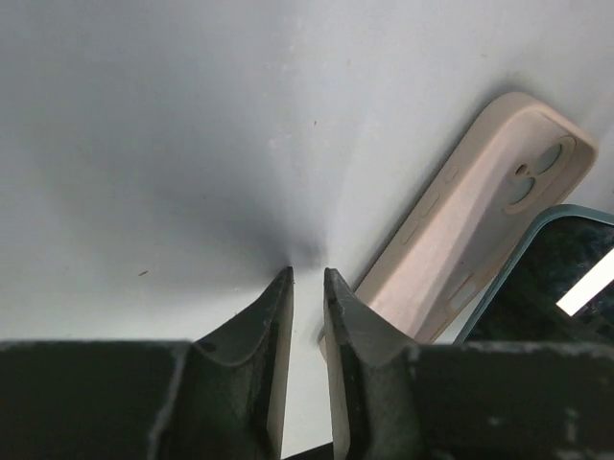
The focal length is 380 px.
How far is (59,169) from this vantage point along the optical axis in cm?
9.1

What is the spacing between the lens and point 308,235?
0.14 m

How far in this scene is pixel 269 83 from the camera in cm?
9.9

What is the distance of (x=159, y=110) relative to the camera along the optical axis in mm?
92

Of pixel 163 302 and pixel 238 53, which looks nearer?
pixel 238 53

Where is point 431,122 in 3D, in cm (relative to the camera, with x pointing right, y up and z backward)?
(4.2, 3.9, -13.0)

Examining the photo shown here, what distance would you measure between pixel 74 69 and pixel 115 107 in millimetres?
11

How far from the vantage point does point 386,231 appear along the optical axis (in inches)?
6.21

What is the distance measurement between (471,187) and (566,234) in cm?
5.0

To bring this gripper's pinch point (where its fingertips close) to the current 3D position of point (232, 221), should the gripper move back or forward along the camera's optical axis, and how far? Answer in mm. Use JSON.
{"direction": "back", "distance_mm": 26}

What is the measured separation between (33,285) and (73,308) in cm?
1.5

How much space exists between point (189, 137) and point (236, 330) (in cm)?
5.2

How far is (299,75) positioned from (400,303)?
12.6 cm

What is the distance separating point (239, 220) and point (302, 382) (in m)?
0.13

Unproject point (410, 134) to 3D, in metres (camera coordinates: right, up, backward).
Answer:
(0.035, 0.034, -0.129)

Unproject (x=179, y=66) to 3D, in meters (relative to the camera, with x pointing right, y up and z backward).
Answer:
(-0.031, 0.039, -0.088)

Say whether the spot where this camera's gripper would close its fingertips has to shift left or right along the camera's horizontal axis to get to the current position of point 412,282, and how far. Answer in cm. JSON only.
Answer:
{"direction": "right", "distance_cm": 5.1}

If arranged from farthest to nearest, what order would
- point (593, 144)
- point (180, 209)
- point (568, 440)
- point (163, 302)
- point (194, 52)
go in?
point (593, 144), point (163, 302), point (180, 209), point (194, 52), point (568, 440)

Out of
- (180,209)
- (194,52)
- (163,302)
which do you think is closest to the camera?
(194,52)

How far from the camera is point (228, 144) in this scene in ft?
0.34

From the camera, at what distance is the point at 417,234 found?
0.16m

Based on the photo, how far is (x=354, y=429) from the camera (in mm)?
60

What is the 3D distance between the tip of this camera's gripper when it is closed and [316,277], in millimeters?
10

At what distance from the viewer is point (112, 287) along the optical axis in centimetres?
12.0

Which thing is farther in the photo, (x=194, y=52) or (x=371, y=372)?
(x=194, y=52)

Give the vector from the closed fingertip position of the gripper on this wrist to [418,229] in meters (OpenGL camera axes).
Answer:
(0.047, 0.019, -0.007)
